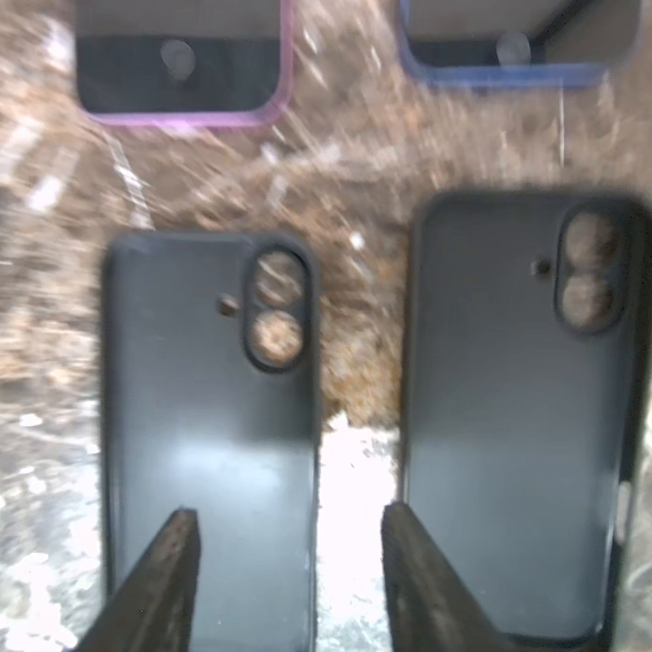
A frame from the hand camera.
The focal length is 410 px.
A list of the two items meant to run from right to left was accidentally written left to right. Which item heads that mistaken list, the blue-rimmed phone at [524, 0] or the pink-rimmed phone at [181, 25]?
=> The pink-rimmed phone
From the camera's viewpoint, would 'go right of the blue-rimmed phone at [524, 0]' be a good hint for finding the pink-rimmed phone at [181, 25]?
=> No
